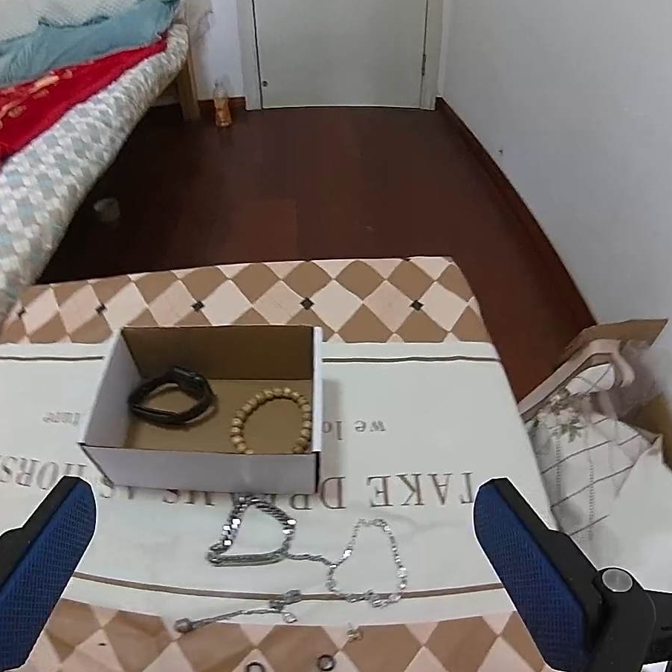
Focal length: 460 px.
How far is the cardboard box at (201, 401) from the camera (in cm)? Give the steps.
True span: about 13.9 cm
Edge pixels: (201, 326), (201, 490)
Apparent span = 490 - 326 = 164 px
Distance from the camera = focal length * true span / apparent span = 460 * 13.9 / 164 = 39.0 cm
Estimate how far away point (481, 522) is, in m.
0.101
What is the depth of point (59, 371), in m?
0.454
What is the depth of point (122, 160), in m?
1.772
